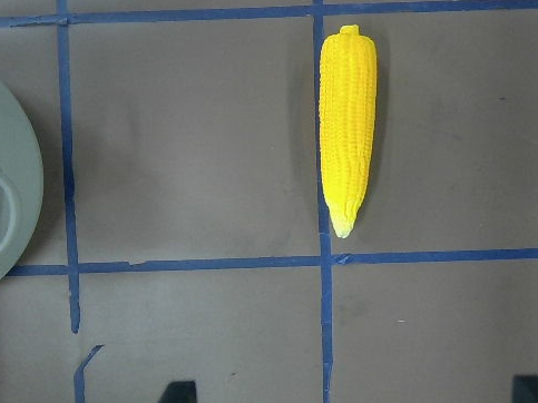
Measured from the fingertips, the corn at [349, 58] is 0.34m away.
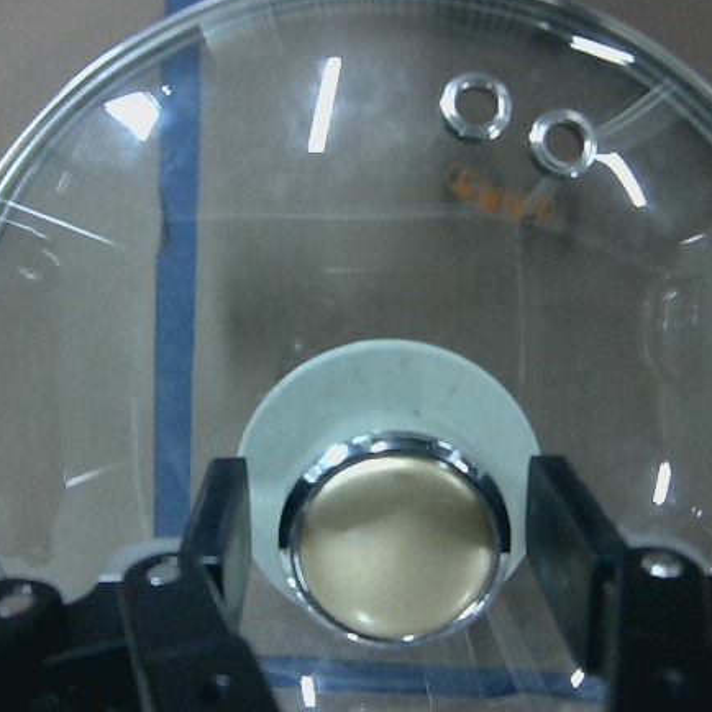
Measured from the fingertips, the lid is 0.09m away.
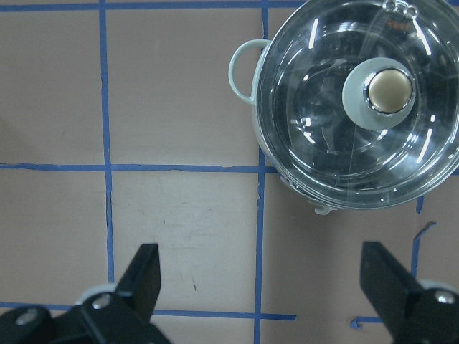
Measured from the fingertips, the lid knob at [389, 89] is 0.22m away.
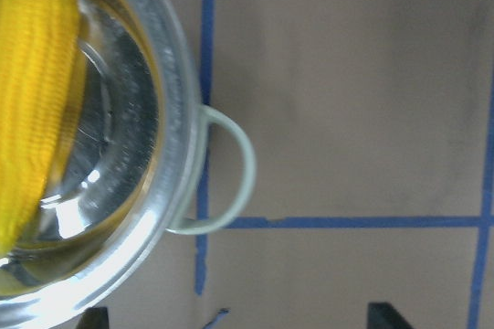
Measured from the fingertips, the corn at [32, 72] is 0.18m away.
